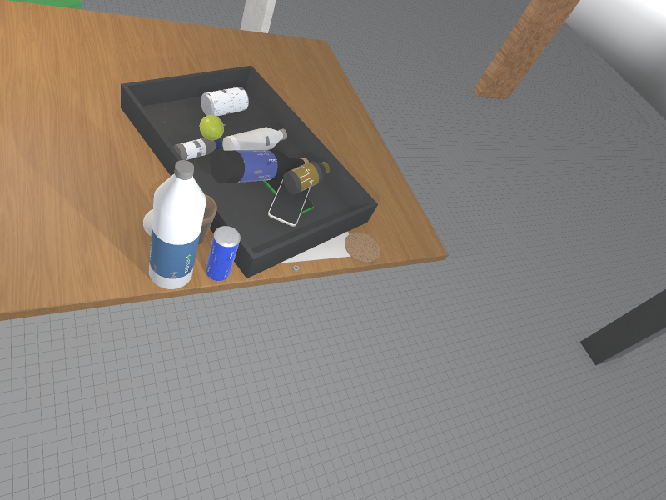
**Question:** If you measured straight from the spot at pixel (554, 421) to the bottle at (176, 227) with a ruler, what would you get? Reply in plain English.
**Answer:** Between the spot at pixel (554, 421) and the bottle at (176, 227), the distance is 1.75 metres.

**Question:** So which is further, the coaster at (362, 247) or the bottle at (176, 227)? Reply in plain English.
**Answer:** Between the coaster at (362, 247) and the bottle at (176, 227), the more distant from the lens is the coaster.

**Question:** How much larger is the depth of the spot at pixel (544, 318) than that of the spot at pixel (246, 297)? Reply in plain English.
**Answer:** The depth gap between the spot at pixel (246, 297) and the farther spot at pixel (544, 318) is 0.47 metres.

